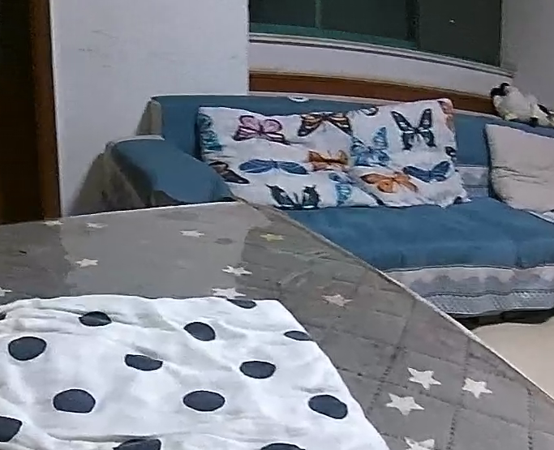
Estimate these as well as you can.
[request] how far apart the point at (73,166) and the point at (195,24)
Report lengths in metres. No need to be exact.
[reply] 0.8 metres.
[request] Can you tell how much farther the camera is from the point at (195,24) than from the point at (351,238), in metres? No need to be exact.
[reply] 0.4 metres.
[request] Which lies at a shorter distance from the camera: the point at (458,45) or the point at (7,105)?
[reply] The point at (7,105).
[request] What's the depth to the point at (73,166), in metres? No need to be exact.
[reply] 2.3 metres.
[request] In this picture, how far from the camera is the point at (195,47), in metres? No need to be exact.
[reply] 2.4 metres.
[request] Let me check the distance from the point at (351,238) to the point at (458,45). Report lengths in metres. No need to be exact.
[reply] 2.3 metres.
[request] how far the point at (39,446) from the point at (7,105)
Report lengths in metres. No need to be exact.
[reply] 2.4 metres.
